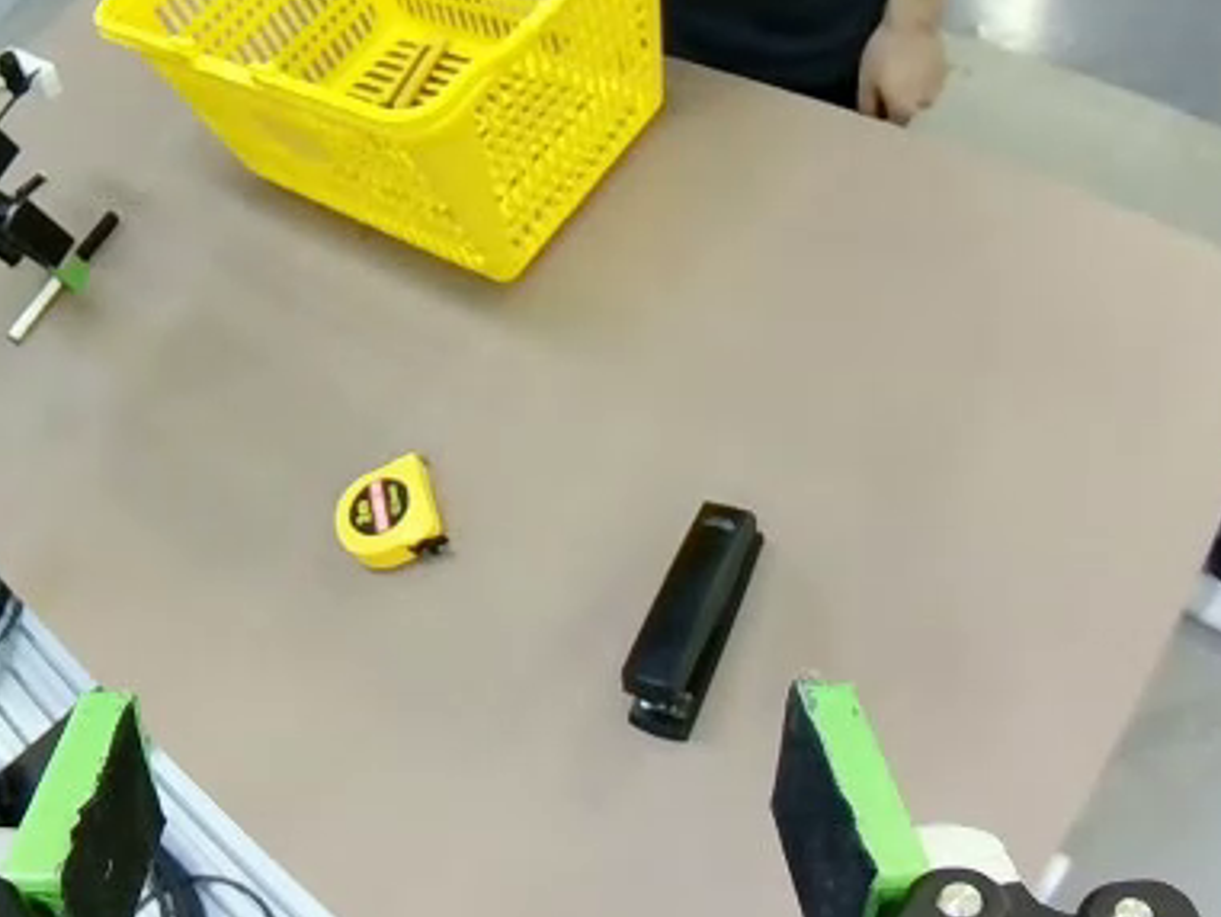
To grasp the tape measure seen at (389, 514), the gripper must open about 5.9 cm.
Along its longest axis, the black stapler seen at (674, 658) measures 12.0 cm.
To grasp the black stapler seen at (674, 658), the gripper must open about 4.1 cm.
